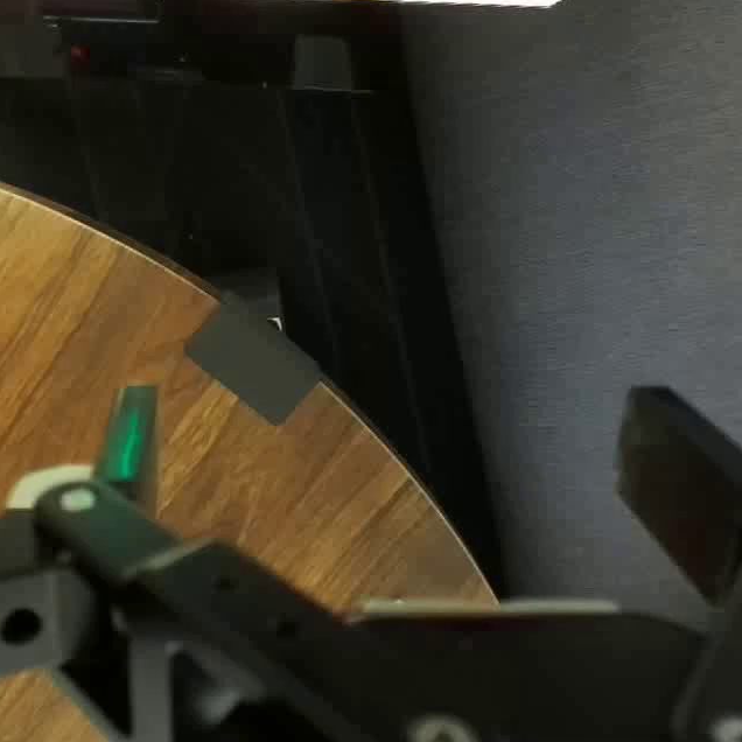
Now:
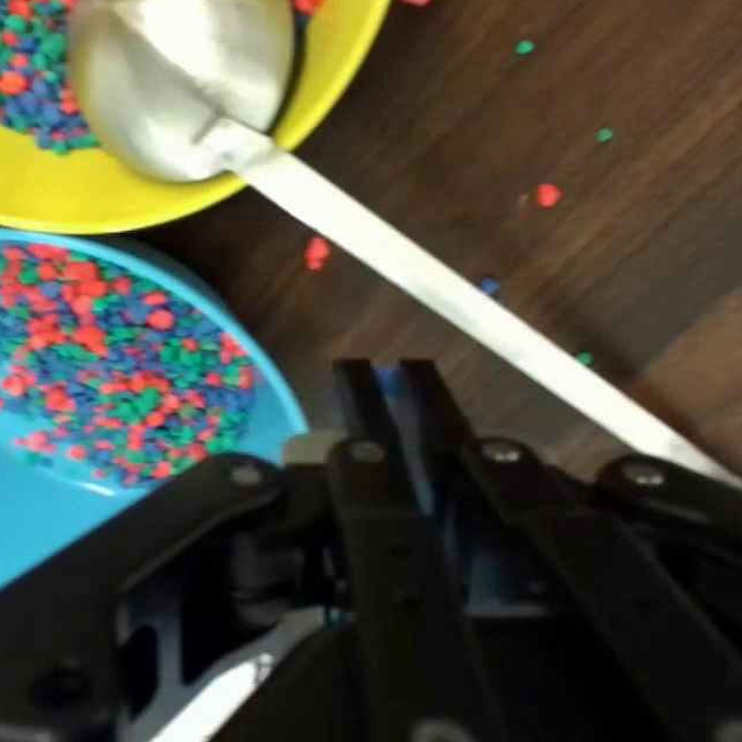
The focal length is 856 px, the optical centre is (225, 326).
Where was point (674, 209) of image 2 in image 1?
out of view
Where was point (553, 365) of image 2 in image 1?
out of view
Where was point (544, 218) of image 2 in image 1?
out of view
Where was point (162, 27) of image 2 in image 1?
out of view
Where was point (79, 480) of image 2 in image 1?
out of view
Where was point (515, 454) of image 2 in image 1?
on the gripper
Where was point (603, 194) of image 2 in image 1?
out of view
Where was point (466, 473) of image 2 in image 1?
on the gripper
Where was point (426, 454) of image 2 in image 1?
on the gripper
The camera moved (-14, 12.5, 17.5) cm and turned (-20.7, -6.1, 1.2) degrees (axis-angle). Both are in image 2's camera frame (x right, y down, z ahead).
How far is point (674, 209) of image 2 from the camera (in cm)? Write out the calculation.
Match in image 1: out of view, so can't triangulate
Depth: about 27.3 cm
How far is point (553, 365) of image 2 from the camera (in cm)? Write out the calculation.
Match in image 1: out of view, so can't triangulate
Depth: about 26.6 cm
